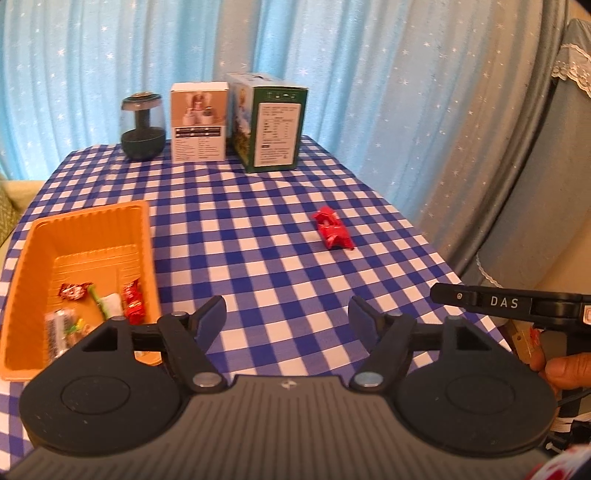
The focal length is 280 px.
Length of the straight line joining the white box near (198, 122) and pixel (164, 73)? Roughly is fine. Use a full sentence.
The distance from the white box near (198, 122) to pixel (164, 73) is 37 centimetres.
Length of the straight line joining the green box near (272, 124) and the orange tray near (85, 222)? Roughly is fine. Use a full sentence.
The distance from the green box near (272, 124) to the orange tray near (85, 222) is 42 centimetres.
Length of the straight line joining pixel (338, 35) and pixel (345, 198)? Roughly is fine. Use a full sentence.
The distance from pixel (338, 35) to pixel (345, 198) is 55 centimetres.
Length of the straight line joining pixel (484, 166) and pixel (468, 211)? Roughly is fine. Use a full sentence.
The distance from pixel (484, 166) to pixel (468, 211) is 24 centimetres.
